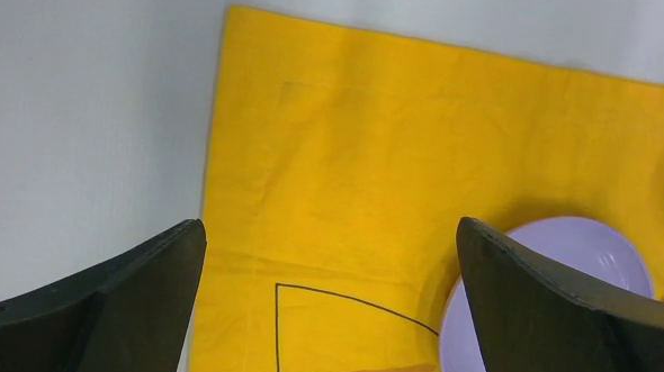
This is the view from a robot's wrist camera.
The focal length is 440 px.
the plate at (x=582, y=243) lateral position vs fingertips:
right 21.4 cm
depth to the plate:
36.9 cm
